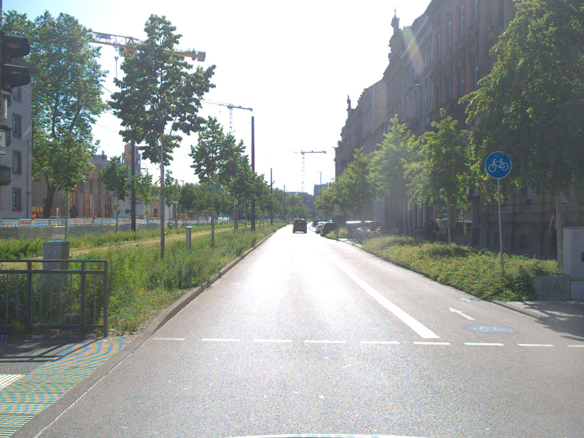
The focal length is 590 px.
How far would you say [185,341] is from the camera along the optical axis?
7.53 metres

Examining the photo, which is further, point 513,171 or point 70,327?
point 513,171

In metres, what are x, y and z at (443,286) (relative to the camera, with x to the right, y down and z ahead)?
(3.94, 1.67, 15.28)

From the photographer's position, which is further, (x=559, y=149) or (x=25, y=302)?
(x=559, y=149)

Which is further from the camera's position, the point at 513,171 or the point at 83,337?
the point at 513,171

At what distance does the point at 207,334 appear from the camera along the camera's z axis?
810 centimetres

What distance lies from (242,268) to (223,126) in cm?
786

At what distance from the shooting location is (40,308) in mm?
8721

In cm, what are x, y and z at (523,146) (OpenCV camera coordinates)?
(524, -156, 1324)

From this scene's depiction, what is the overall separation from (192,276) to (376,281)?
5.43m

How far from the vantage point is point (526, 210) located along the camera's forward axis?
27270mm

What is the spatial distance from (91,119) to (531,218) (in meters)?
49.6

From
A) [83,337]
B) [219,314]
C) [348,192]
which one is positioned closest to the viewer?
[83,337]

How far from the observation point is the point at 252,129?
49.6 metres

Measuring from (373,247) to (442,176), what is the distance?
7578mm

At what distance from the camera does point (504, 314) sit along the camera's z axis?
34.3 ft

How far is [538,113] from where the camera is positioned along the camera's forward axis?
12686 mm

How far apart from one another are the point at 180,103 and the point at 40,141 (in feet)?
173

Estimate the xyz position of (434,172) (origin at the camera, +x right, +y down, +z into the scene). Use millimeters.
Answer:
(5940, -1829, 24356)

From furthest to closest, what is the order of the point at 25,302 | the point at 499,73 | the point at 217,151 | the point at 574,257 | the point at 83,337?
the point at 217,151
the point at 499,73
the point at 574,257
the point at 25,302
the point at 83,337

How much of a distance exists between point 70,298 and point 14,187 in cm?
4822

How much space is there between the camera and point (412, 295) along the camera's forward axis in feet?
43.0

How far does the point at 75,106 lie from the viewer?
195 feet
